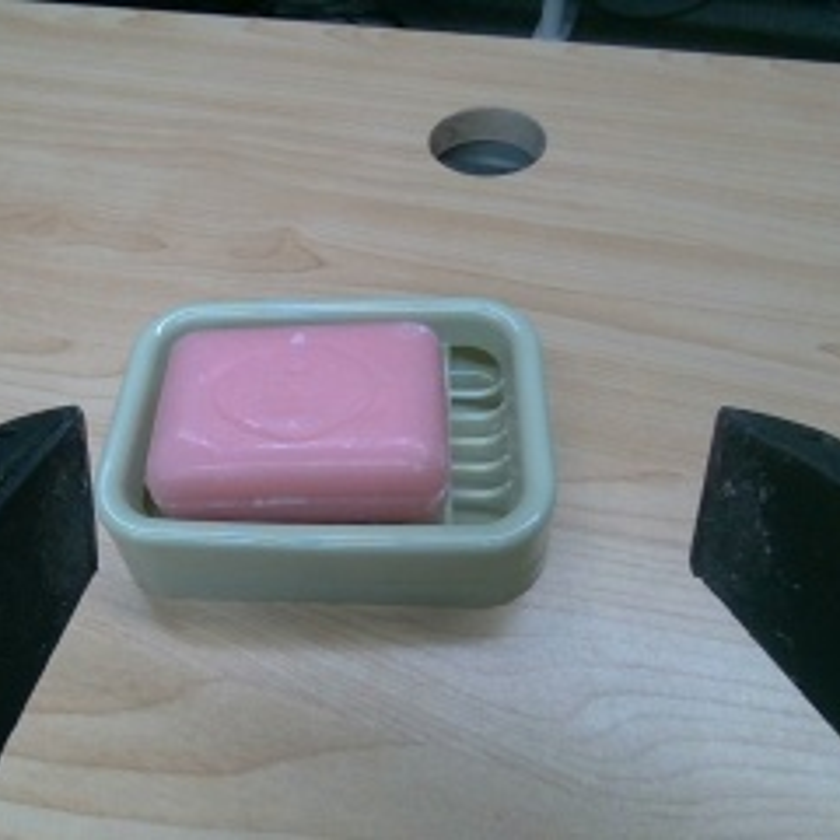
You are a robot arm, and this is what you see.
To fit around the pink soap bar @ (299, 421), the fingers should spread 0.076 metres.
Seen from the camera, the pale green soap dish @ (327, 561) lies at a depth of 0.194 metres.
